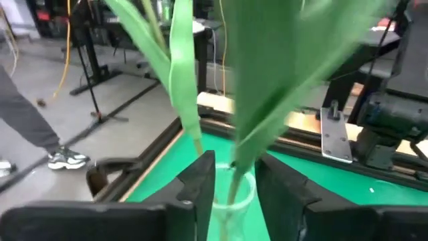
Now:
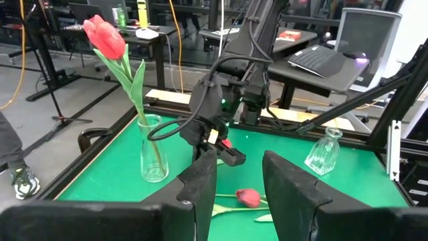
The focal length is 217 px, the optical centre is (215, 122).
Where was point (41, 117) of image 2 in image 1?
[81, 112]
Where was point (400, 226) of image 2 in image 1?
on the gripper
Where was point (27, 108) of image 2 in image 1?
[70, 102]
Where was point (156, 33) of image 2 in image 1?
[202, 27]
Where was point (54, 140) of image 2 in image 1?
[89, 138]
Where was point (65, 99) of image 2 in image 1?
[104, 95]
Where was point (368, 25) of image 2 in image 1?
out of view
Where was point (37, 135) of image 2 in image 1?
[74, 131]
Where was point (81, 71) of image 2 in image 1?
[123, 67]
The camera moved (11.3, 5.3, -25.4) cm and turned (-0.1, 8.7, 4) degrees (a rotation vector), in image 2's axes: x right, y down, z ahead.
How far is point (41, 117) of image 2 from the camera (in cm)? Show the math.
Match in image 1: (81, 112)
Lens distortion: small
Corrected for the turn = (81, 112) rotated by (0.1, -8.7, -4) degrees = (30, 122)
Disparity in x = 30 - 41 = -11 px
Pixels from centre = 30 - 215 = -185 px
Depth = (focal length * move right - pixels from centre * move ahead) / disparity = (217 * 11.3 - (-185) * (-25.4)) / (-11) = (2452.1 - 4699) / (-11) = -2246.9 / (-11) = 204.3 cm
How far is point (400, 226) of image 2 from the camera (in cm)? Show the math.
Match in image 1: it moves with the camera, so can't triangulate
Depth by eye ~ 3.5 cm
